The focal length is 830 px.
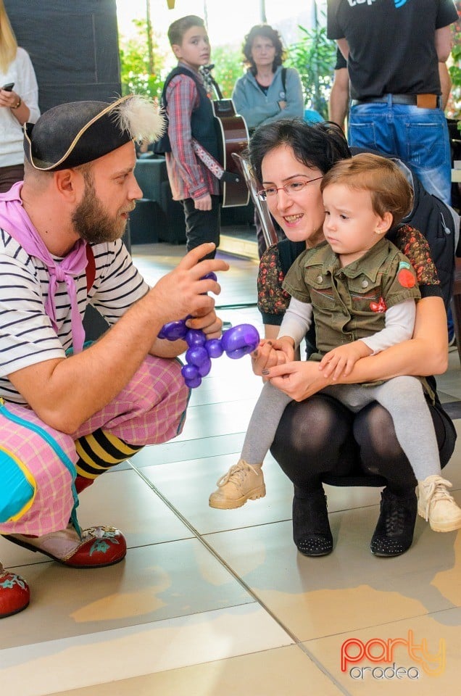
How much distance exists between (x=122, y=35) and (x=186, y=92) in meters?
9.13

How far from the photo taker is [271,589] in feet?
5.71

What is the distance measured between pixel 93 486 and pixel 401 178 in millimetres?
1263

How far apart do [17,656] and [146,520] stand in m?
0.64

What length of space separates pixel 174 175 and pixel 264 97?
1250mm

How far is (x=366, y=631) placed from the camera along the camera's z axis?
155cm

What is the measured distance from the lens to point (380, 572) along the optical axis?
5.87 ft

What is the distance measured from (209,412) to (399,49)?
5.26 ft

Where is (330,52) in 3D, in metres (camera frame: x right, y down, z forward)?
(1.27, -3.76, 10.55)

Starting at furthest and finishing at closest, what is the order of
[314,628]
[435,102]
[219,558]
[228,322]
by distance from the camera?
[228,322]
[435,102]
[219,558]
[314,628]

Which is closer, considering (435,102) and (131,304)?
(131,304)

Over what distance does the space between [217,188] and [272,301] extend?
243 centimetres

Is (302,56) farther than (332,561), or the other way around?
(302,56)

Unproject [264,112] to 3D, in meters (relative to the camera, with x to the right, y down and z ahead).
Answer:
(0.22, -1.49, 5.26)

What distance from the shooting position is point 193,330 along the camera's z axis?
1737 mm

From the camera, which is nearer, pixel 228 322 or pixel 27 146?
pixel 27 146

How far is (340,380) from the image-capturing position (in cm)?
175

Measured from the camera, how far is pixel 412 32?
323 centimetres

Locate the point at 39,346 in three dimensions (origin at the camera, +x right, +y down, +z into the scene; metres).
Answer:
(-0.37, 0.00, 1.62)

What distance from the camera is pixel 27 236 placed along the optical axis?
171cm

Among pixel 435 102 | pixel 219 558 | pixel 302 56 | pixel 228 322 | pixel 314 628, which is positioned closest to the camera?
pixel 314 628

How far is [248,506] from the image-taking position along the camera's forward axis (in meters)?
2.20

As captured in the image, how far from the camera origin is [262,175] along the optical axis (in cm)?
194
